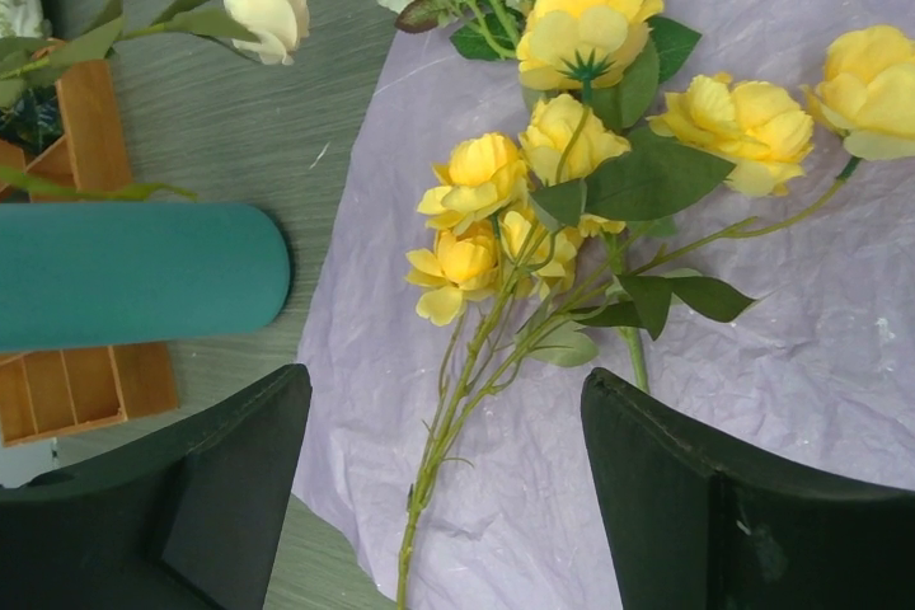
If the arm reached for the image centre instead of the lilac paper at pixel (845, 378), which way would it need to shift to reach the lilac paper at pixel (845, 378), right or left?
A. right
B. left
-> A.
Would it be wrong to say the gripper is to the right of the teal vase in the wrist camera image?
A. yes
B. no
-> B.
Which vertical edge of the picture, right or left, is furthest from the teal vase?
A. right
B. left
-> A.
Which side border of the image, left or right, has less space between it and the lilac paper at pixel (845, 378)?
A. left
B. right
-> B.
